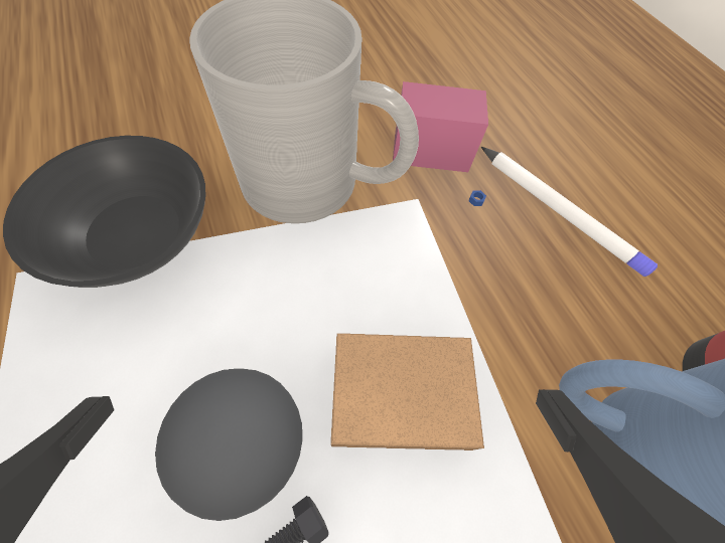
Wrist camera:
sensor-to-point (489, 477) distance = 0.180 metres
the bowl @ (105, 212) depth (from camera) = 0.235 metres
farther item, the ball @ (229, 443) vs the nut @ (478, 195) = the nut
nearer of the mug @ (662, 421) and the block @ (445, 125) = the mug
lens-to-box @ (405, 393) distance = 0.177 metres
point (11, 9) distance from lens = 0.337 metres
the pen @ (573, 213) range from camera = 0.247 metres
